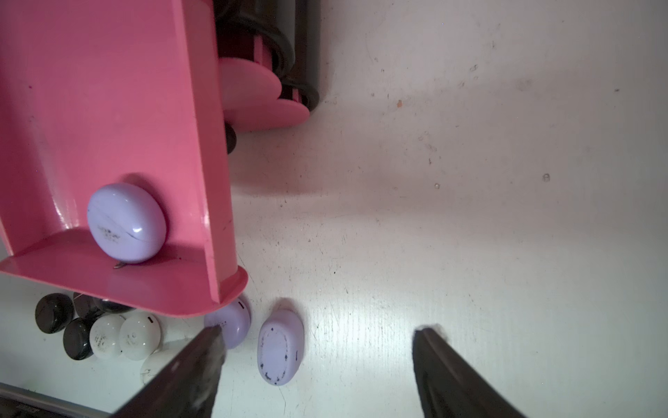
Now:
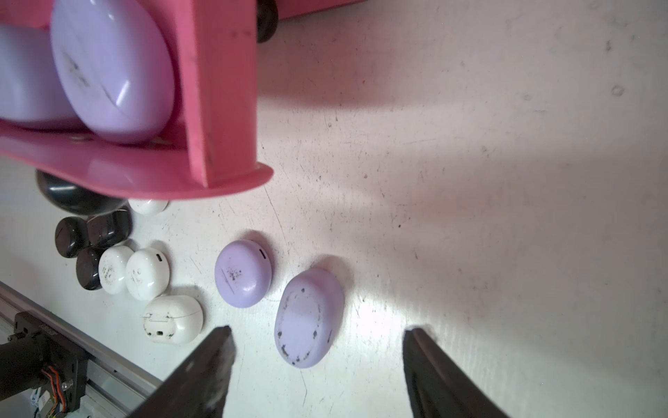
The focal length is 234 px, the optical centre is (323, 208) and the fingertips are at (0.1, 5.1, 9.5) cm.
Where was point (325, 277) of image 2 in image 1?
[288, 316]
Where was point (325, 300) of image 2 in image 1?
[289, 331]
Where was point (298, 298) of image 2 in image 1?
[270, 336]
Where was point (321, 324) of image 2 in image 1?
[289, 349]
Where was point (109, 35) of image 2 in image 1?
[126, 208]
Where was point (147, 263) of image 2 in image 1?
[140, 326]
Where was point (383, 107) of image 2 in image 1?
[315, 193]
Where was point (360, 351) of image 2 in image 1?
[319, 364]
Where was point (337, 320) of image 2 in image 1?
[300, 344]
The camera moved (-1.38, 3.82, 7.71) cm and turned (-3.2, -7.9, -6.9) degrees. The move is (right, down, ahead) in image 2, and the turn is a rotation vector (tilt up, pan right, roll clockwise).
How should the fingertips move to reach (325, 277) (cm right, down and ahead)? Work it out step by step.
Match in image 1: (288, 316)
Lens distortion: small, but non-square pixels can throw off triangulation
Estimated depth ≈ 16.4 cm
Right of the camera ≈ 0.1 cm
Down from the camera ≈ 4.5 cm
Offset = (right, down, depth) − fingertips = (0.1, 4.5, 16.4) − (0.1, 5.1, 9.5) = (0.0, -0.6, 6.9) cm
If I closed now, would that point be between the fingertips? no
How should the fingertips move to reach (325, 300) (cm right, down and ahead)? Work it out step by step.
Match in image 1: (289, 331)
Lens distortion: small, but non-square pixels can throw off triangulation
Estimated depth ≈ 15.3 cm
Right of the camera ≈ 0.1 cm
Down from the camera ≈ 5.6 cm
Offset = (right, down, depth) − fingertips = (0.1, 5.6, 15.3) − (0.1, 5.1, 9.5) = (0.0, 0.5, 5.8) cm
If I closed now, would that point be between the fingertips? no
